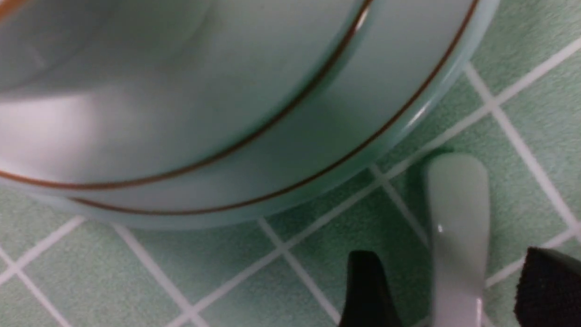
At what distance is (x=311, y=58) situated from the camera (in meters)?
0.122

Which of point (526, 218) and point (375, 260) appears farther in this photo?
point (526, 218)

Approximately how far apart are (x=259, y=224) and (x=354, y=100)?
0.172ft

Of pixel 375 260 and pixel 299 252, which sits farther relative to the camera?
pixel 299 252

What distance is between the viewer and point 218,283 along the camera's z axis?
14.5 cm

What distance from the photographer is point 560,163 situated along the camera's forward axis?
0.131 meters

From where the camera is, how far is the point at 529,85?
0.421ft

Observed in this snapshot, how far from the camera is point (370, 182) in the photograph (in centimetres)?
13.6

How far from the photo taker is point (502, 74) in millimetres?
128

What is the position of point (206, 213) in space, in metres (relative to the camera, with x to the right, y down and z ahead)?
(-0.024, 0.014, 0.121)

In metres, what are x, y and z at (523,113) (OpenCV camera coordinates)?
(0.071, -0.015, 0.130)

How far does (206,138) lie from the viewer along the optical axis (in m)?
0.124

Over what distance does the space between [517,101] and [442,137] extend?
0.024m

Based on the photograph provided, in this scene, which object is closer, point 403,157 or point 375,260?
point 375,260

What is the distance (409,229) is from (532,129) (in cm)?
4.8

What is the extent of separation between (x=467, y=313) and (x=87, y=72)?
0.435 feet

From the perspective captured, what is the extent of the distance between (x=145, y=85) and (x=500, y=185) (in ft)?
0.369

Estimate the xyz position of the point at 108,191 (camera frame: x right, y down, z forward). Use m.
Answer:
(-0.052, 0.008, 0.123)

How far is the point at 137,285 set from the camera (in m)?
0.147

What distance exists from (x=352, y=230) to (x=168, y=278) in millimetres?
65

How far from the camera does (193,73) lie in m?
0.125
